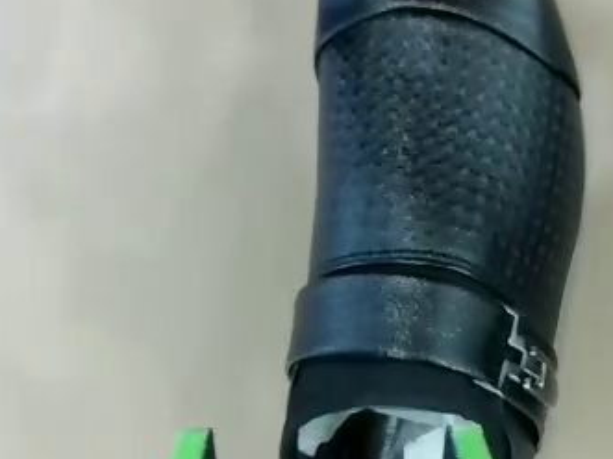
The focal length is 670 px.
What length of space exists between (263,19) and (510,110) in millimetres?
113

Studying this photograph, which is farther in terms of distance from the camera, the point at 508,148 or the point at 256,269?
the point at 256,269

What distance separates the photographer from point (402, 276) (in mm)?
173

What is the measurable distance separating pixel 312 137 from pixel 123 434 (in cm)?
18.7

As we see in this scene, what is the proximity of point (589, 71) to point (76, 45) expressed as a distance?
8.63 inches

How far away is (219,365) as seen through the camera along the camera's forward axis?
29.8 cm

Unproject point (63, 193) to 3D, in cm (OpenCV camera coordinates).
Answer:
(-11.7, -1.8, 31.2)

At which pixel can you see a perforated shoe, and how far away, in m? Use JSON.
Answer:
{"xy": [443, 184], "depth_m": 0.178}

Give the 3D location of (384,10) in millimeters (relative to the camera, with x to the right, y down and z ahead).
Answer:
(23, -67, 196)

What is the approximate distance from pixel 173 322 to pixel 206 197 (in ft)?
0.21

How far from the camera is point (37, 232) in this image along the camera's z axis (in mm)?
324

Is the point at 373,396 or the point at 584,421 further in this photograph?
the point at 584,421

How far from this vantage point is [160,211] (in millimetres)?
292

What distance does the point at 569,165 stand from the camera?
0.648 ft

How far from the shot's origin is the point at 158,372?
31.3cm

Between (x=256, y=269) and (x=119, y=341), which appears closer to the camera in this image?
(x=256, y=269)

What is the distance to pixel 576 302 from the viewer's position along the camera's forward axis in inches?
9.15

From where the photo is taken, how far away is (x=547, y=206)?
0.622ft
